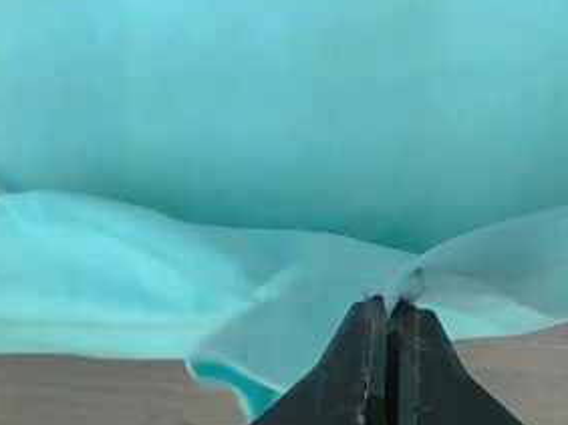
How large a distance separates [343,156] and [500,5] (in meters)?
0.117

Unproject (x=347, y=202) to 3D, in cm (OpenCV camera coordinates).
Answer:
(3.6, -0.5, 43.6)

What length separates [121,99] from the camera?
0.499 meters

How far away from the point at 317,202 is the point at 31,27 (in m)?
0.224

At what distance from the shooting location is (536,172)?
395mm

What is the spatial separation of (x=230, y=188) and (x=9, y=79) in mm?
172

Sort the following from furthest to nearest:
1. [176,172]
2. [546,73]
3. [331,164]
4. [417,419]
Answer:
[176,172] > [331,164] > [546,73] > [417,419]

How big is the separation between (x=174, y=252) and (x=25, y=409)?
0.624 feet

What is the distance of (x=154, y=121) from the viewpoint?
1.603 ft

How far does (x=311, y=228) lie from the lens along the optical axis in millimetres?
444

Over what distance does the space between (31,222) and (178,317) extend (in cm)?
8.8

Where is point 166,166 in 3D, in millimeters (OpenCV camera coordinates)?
(-68, -27, 484)

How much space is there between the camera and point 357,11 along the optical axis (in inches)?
17.32

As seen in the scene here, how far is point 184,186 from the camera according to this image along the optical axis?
47.8cm

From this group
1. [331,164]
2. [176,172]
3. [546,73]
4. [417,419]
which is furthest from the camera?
[176,172]

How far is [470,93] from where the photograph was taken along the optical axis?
1.351 feet

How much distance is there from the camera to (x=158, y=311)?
1.373 ft

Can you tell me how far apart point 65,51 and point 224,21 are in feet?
0.360

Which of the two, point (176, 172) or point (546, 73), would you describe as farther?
point (176, 172)

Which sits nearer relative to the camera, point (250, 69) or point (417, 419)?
point (417, 419)

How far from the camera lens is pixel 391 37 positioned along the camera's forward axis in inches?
16.97

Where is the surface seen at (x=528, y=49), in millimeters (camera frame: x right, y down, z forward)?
(128, -86, 400)
